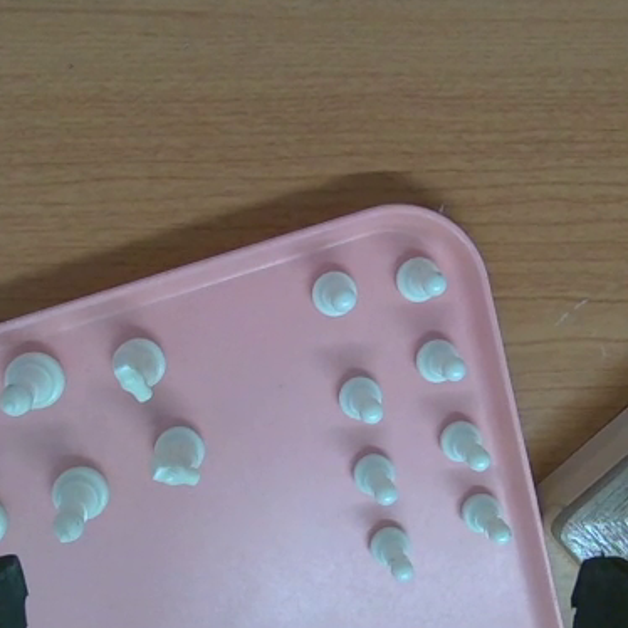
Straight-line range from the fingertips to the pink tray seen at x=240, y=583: 17.1cm.
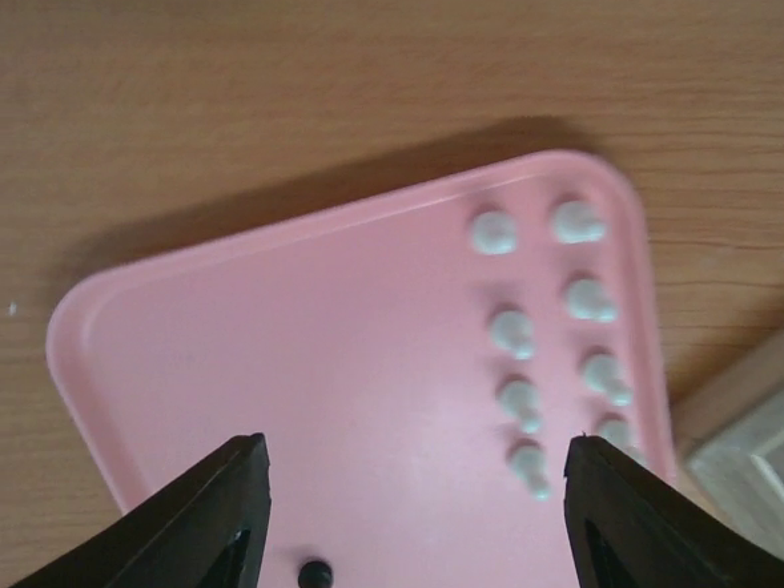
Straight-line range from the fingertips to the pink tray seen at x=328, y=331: 11.4cm.
